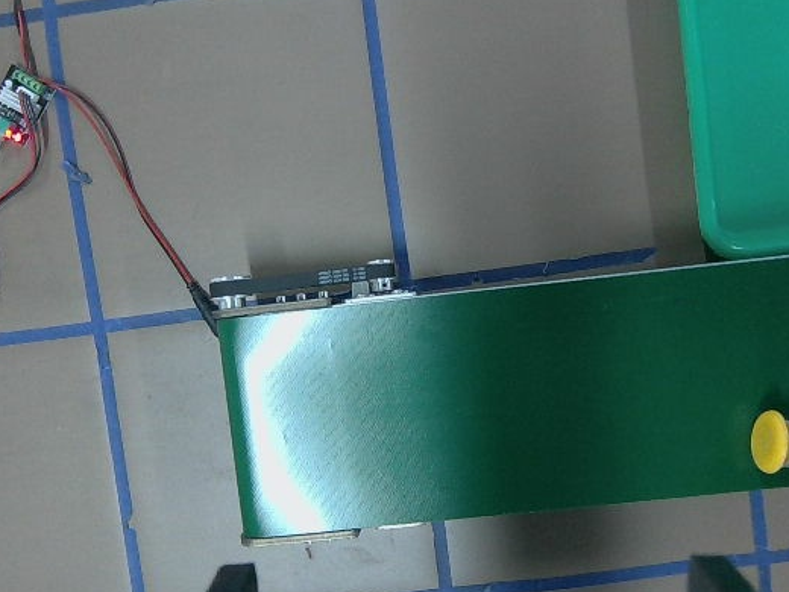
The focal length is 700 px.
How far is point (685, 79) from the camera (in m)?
0.514
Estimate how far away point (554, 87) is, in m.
0.518
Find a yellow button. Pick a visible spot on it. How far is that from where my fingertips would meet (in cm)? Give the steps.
Where the fingertips would meet: at (466, 575), depth ≈ 16.0 cm
Yellow button: at (774, 442), depth ≈ 43.2 cm
Forward = object depth - fingertip depth = 43.2 - 16.0 = 27.2 cm
Right of the fingertips ≈ 21.0 cm
Down from the fingertips ≈ 1.6 cm
Total distance = √(forward² + right² + down²) = √(27.2² + 21.0² + 1.6²) = 34.4 cm
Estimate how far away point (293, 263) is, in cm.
53.4
